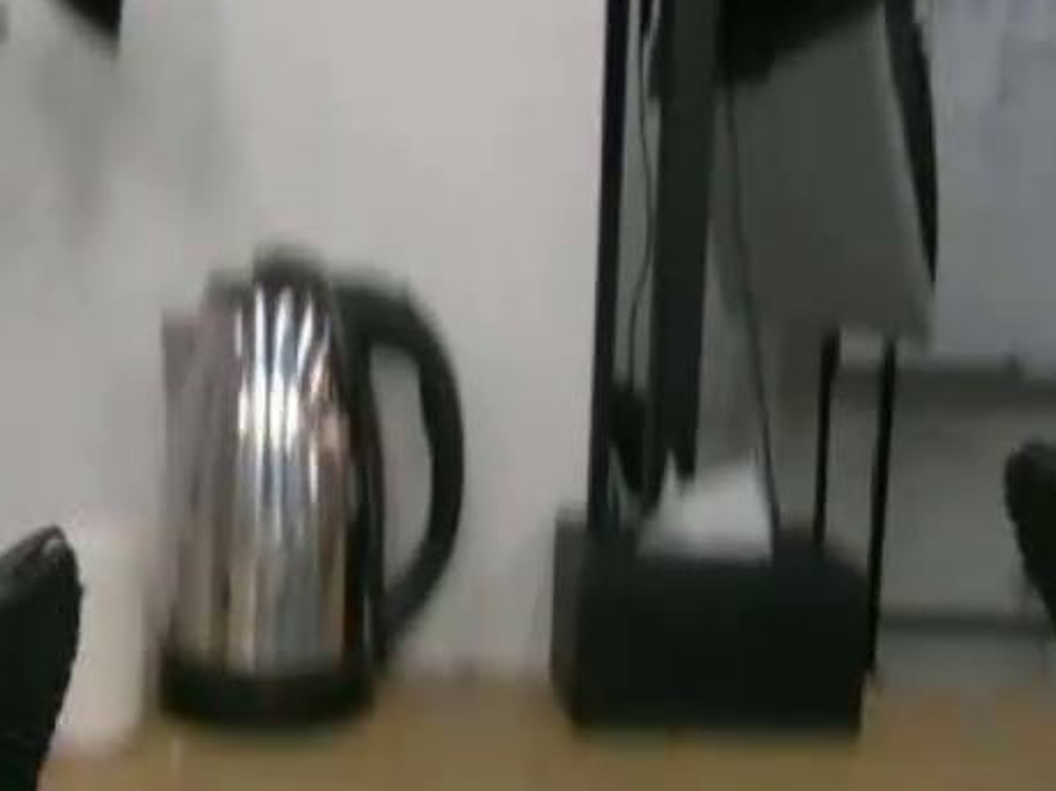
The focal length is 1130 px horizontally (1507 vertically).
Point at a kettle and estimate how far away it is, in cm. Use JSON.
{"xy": [284, 614], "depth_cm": 71.7}
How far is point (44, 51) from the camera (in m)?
0.820
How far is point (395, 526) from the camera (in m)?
0.840
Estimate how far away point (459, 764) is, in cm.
70.9
